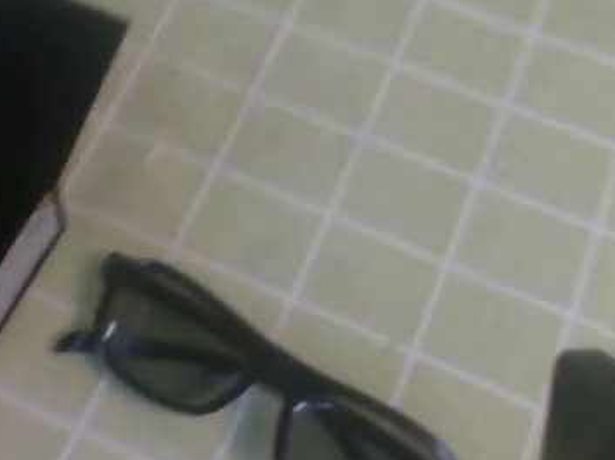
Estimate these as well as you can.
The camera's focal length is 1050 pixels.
Prompt: I'd like the distance from the camera to the spot at pixel (324, 109). Tell me briefly.
Response: The depth is 438 millimeters.

Prompt: What is the distance between the camera and the spot at pixel (381, 134)? Tell me briefly.
Response: Approximately 435 millimeters.

Prompt: Find out if the spot at pixel (302, 161) is farther than 800 millimeters from the camera
Response: Nope.

Prompt: Tell me the distance from the viewpoint to the spot at pixel (603, 308). Tell me briefly.
Response: Maybe 410 millimeters.

Prompt: Checking: how far is the spot at pixel (201, 414) from my camera right now? Tell me briefly.
Response: 373 millimeters.

Prompt: Let me know whether the spot at pixel (463, 270) is farther from the camera than 720 millimeters.
Response: Nope.

Prompt: Quick check: how far is the spot at pixel (496, 19) from the spot at pixel (603, 308)? Tell me briefly.
Response: I'd say 137 millimeters.

